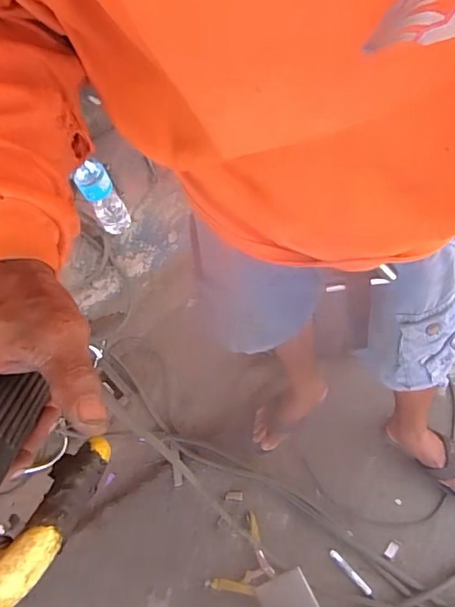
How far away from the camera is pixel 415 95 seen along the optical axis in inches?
10.10

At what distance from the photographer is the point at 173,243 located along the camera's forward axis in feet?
4.379

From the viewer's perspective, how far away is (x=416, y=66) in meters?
0.246

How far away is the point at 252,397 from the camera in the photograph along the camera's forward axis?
117.1 cm

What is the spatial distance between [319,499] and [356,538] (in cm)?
11.0

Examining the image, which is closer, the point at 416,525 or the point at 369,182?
the point at 369,182

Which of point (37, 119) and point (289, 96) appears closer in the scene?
point (289, 96)

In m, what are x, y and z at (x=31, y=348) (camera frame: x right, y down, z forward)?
(-0.097, 0.024, 0.246)

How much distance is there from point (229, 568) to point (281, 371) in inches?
18.17

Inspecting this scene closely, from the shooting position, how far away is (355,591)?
902mm

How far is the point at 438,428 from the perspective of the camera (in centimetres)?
106.1

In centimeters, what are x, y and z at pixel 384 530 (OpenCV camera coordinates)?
(33.3, 48.2, 95.5)

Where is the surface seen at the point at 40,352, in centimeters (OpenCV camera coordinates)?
(-9.2, 2.6, 24.5)

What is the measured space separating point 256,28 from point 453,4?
0.082 meters

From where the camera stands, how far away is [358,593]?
0.900 m

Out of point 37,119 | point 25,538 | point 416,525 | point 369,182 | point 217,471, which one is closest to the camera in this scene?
point 25,538

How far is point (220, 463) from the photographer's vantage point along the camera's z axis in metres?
1.107

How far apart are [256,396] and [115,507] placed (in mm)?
429

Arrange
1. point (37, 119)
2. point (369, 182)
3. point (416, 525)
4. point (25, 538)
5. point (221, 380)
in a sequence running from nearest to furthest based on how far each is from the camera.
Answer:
point (25, 538)
point (37, 119)
point (369, 182)
point (416, 525)
point (221, 380)

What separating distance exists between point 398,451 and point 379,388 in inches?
6.09

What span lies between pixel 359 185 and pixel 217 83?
19.4cm

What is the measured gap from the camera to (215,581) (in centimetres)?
94.1

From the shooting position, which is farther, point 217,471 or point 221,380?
point 221,380
